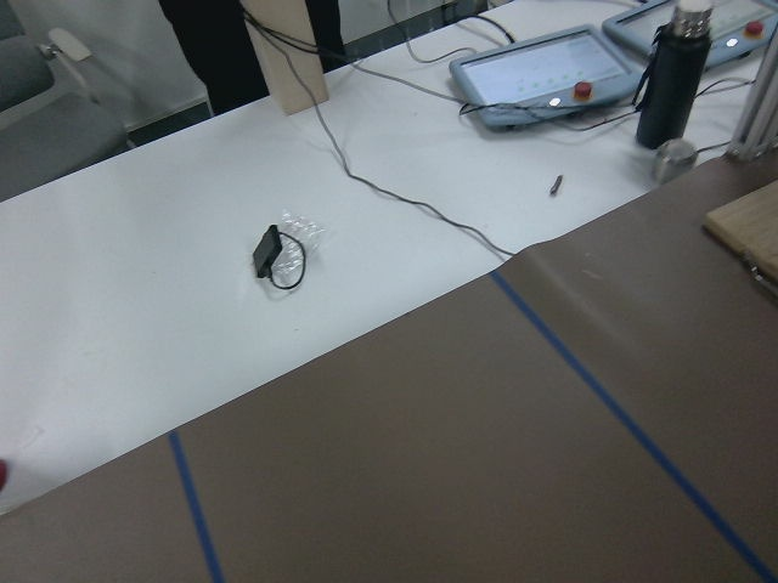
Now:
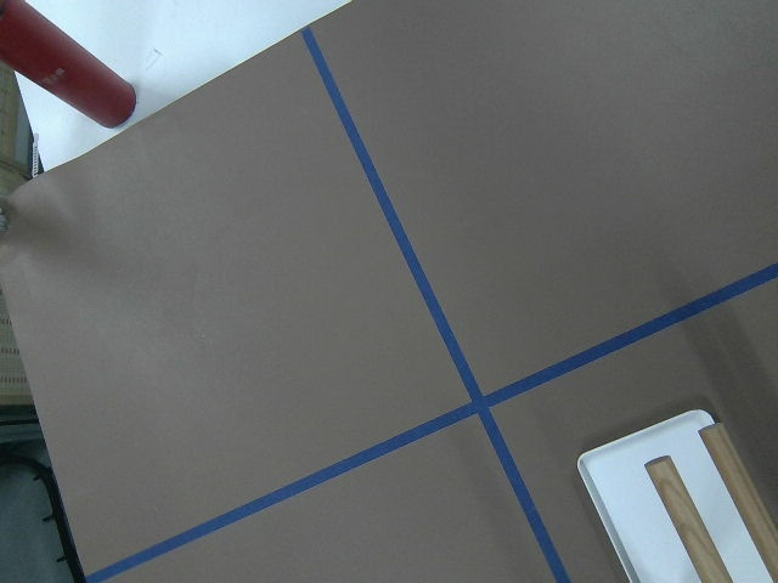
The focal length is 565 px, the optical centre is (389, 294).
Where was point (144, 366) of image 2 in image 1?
out of view
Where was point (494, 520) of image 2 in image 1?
out of view
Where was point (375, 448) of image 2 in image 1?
out of view
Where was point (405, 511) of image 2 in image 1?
out of view
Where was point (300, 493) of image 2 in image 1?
out of view
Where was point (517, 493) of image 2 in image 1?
out of view
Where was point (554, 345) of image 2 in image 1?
out of view
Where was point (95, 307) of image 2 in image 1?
out of view
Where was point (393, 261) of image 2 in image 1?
out of view
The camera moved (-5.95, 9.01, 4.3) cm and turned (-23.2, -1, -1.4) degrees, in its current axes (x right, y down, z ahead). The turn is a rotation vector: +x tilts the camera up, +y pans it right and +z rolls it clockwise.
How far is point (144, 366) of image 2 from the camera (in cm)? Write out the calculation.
Same point in image 1: out of view, so can't triangulate
Depth ≈ 54.1 cm
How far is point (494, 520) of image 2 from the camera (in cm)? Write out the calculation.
Same point in image 1: out of view, so can't triangulate
Depth ≈ 45.2 cm
